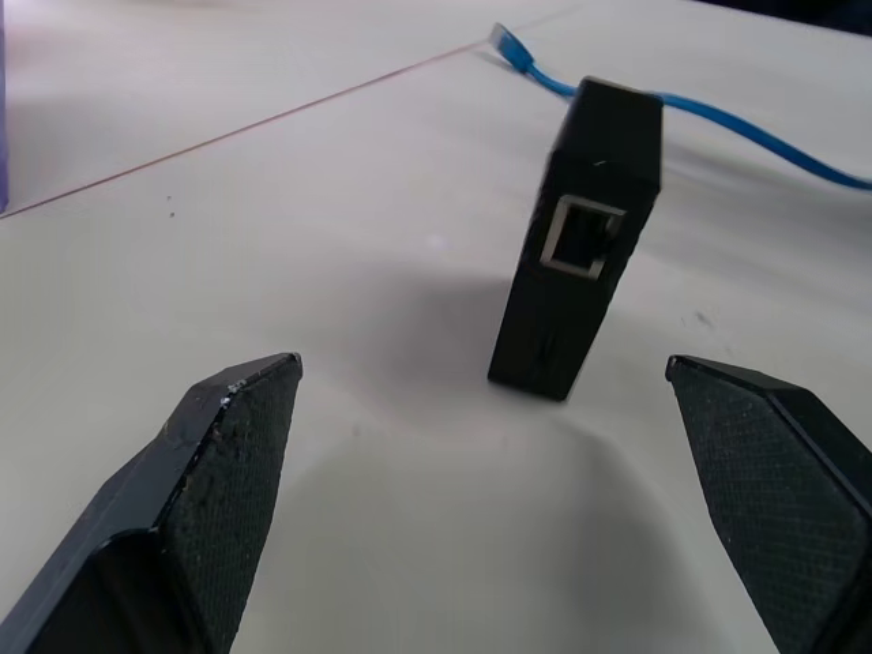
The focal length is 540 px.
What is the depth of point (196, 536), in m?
0.062
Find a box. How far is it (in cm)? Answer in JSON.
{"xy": [579, 245], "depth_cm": 10.3}
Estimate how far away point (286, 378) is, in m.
0.093
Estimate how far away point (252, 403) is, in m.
0.078
